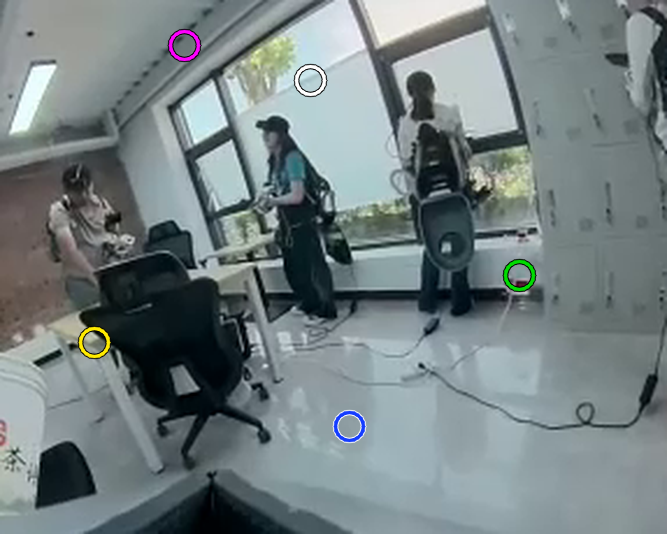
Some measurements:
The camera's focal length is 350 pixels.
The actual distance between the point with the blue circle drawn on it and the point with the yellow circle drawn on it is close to 1.20 m.
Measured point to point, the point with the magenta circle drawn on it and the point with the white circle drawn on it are 1.30 m apart.
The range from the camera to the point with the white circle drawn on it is 3.04 m.
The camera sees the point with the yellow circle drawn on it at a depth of 1.15 m.
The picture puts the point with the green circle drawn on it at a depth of 2.30 m.
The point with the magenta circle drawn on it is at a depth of 2.97 m.
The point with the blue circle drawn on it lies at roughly 1.56 m from the camera.
